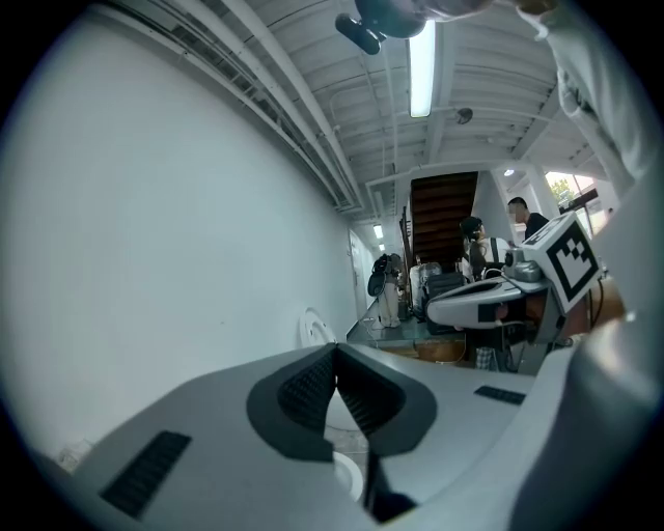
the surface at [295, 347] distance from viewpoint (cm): 111.9
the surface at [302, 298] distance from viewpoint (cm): 134.4
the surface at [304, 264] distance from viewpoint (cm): 147.5
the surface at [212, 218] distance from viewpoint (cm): 66.1
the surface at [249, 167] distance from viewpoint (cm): 92.3
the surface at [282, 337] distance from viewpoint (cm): 101.8
